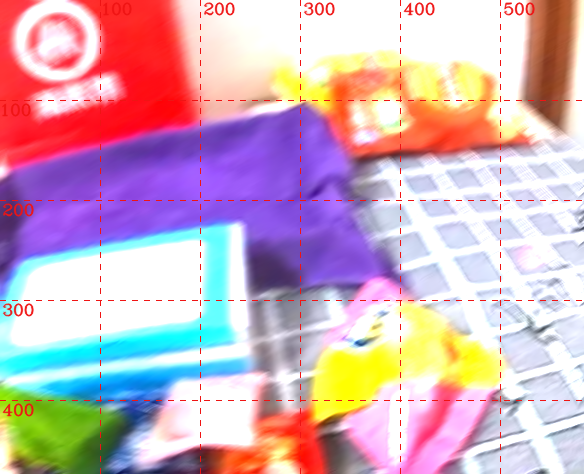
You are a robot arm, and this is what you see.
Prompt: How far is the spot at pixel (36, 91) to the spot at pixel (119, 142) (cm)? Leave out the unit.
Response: 10.7

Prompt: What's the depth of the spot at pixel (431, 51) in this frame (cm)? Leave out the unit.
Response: 66.8

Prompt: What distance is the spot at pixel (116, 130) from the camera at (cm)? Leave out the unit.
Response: 53.2

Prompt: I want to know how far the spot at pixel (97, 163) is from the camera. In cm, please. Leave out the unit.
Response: 50.7

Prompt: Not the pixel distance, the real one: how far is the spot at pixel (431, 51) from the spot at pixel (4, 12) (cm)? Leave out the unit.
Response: 52.2

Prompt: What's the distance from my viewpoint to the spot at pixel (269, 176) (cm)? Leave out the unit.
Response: 47.9

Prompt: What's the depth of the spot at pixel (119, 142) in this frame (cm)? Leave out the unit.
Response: 51.1

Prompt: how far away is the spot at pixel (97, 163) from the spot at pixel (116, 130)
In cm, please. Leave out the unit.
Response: 4.6

